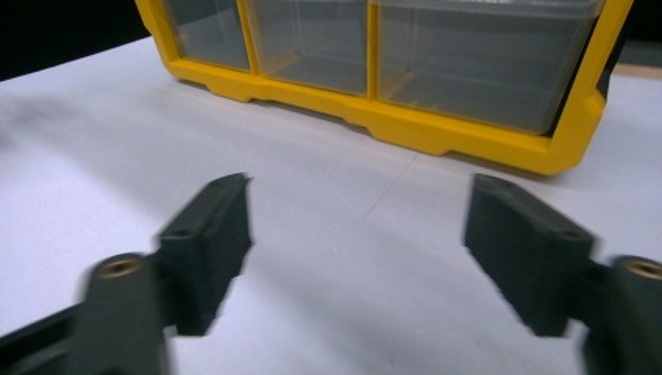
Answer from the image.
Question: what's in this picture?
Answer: A wrist-camera view of dark gripper fingers over a pale surface, with a yellow-framed unit holding clear plastic bins at the top.

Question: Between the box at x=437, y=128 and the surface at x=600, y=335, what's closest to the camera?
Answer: The surface at x=600, y=335.

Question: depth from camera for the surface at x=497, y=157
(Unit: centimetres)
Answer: 20.8 centimetres.

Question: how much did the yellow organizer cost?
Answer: Can't tell its price from the photo.

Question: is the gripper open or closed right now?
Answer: open

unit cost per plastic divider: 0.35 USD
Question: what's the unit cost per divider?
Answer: 0.35 USD

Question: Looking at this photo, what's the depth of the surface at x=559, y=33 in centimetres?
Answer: 16.4 centimetres.

